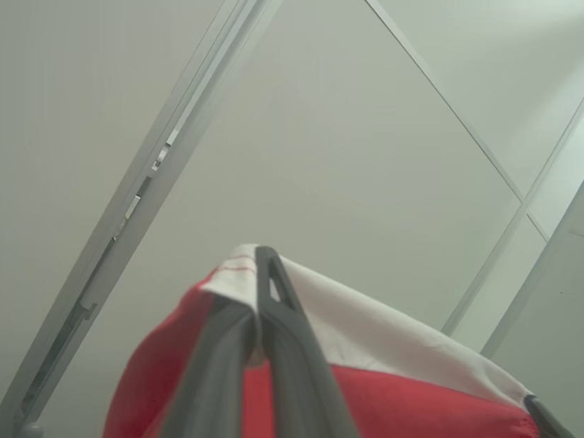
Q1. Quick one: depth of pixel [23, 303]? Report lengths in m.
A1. 0.50 m.

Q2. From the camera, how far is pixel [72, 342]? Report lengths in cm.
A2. 57 cm.

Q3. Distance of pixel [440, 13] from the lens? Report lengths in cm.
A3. 74 cm.

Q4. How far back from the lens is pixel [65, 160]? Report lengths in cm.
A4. 47 cm.

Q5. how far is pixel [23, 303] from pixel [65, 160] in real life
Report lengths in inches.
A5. 9 in.

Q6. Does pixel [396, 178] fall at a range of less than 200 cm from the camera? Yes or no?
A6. Yes.

